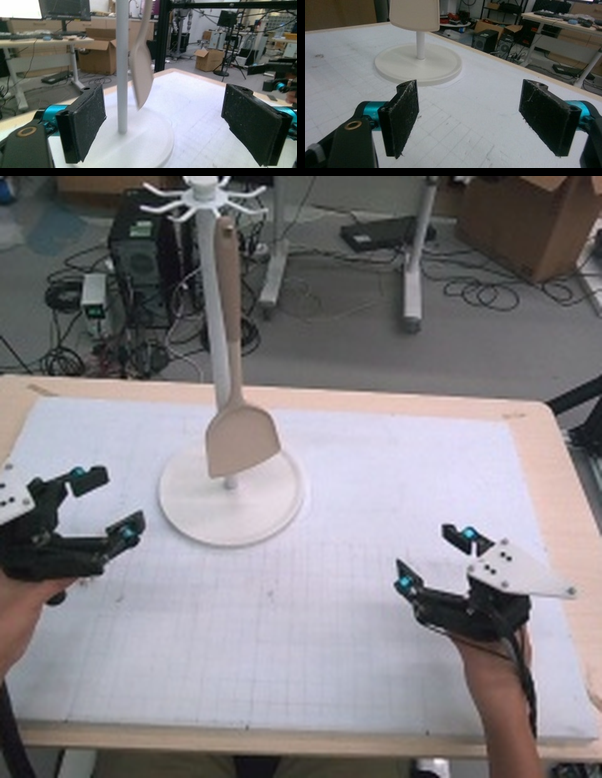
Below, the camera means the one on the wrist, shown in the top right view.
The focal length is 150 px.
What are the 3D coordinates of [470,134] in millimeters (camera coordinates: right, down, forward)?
(24, 73, 221)

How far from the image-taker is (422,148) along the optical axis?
0.194 meters

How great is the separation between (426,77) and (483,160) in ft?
0.616

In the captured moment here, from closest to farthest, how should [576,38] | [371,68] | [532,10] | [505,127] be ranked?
[505,127]
[371,68]
[576,38]
[532,10]

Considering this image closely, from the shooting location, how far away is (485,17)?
3.268m

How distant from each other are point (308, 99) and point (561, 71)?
7.572ft

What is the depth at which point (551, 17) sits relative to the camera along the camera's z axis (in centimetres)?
133.9

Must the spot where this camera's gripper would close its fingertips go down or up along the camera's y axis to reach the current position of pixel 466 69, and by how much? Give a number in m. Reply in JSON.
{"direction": "up", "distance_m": 0.042}

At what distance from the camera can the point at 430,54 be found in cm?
40.5

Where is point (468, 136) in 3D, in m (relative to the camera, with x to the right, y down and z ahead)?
(0.022, 0.075, 0.218)

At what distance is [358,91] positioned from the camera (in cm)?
26.9

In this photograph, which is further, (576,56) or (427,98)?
(576,56)

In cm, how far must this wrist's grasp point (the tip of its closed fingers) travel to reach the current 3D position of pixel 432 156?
11.7

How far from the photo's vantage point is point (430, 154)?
0.619 ft

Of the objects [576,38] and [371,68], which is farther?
[576,38]

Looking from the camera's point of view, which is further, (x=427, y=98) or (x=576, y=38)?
(x=576, y=38)

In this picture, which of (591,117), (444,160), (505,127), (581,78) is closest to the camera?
(591,117)

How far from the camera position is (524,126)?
0.245m

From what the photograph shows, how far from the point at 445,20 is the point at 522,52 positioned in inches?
59.60

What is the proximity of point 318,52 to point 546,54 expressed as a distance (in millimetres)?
2779

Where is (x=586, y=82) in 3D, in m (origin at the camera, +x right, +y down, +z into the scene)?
(1.574, -0.018, 1.790)

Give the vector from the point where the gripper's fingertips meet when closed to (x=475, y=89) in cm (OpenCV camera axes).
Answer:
(3.7, 0.5, 20.2)

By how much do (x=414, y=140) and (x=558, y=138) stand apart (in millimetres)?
175

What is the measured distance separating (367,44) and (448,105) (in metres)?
0.336

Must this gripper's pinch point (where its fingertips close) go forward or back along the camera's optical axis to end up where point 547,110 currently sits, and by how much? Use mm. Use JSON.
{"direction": "back", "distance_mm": 37}

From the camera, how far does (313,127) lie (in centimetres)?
20.2

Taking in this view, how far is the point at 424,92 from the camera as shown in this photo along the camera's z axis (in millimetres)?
288
